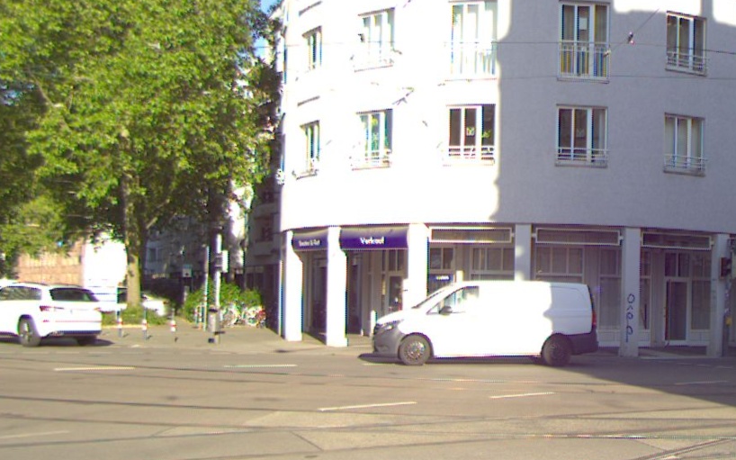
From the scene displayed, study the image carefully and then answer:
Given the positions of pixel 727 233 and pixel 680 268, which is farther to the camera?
pixel 680 268

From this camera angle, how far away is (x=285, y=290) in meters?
29.3

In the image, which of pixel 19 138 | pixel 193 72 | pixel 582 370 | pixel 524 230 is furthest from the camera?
pixel 19 138

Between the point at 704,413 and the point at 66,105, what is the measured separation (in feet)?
100

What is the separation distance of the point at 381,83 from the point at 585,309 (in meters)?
9.60

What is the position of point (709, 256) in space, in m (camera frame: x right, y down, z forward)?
(9.87, 0.69, 24.49)

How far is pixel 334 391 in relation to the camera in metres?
8.79

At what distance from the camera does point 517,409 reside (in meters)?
8.07

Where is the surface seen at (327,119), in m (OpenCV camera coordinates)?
(-1.09, -3.13, 27.21)

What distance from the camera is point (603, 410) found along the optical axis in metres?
7.97

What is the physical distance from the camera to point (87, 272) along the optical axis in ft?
82.2

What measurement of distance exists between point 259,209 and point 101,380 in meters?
65.7

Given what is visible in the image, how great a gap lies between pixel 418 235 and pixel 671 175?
7.28 meters

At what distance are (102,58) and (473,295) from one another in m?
19.1

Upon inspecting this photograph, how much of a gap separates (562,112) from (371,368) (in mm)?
15357

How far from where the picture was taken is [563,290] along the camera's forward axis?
64.3ft

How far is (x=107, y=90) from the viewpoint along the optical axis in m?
31.9

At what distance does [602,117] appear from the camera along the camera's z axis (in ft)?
78.1

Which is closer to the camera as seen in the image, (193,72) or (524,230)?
(524,230)

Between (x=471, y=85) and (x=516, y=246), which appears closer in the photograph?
(x=516, y=246)

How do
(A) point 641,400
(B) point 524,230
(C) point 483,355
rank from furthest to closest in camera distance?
(B) point 524,230 → (C) point 483,355 → (A) point 641,400

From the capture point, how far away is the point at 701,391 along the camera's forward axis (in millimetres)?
9842

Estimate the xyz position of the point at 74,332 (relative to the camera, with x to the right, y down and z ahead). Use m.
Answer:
(-4.62, 1.62, 15.25)
